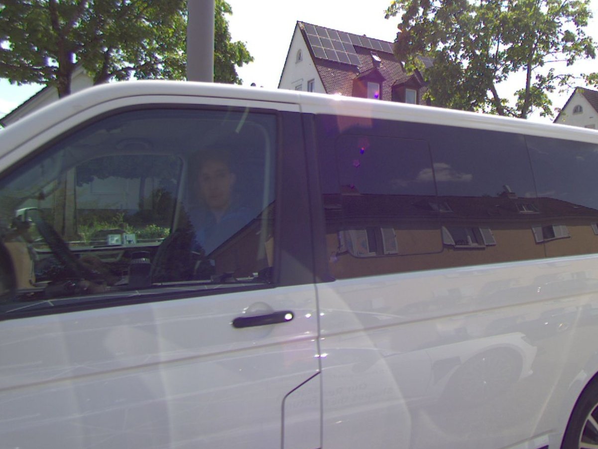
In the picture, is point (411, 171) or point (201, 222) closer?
point (201, 222)

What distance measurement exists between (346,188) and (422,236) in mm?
498

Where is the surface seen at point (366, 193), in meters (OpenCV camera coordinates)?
(0.32, -0.14, 2.33)

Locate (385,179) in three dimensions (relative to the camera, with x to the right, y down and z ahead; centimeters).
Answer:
(44, -22, 245)

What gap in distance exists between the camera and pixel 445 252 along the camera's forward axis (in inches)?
74.5

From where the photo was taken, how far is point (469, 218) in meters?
2.02

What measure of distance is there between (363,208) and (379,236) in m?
0.18

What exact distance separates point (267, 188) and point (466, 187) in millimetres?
884

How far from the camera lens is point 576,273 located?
2211 mm

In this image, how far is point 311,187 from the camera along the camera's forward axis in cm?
186

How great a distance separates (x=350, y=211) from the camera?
226 cm

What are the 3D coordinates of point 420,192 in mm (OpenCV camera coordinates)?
(498, -127, 1964)

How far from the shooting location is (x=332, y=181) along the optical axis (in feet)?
6.73

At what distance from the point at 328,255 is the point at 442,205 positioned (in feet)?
2.04

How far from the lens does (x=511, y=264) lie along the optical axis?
6.74 ft

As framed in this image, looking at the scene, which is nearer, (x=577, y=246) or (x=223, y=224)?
(x=223, y=224)

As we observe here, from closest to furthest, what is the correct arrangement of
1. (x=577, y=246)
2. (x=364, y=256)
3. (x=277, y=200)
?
(x=277, y=200)
(x=364, y=256)
(x=577, y=246)

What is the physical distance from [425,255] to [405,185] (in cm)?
53

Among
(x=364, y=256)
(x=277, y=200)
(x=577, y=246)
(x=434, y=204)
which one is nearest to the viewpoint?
(x=277, y=200)

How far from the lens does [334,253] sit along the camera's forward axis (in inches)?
90.1

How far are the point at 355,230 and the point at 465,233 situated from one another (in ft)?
1.57

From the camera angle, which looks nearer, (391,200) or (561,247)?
(561,247)

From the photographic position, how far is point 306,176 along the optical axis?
1.68 meters
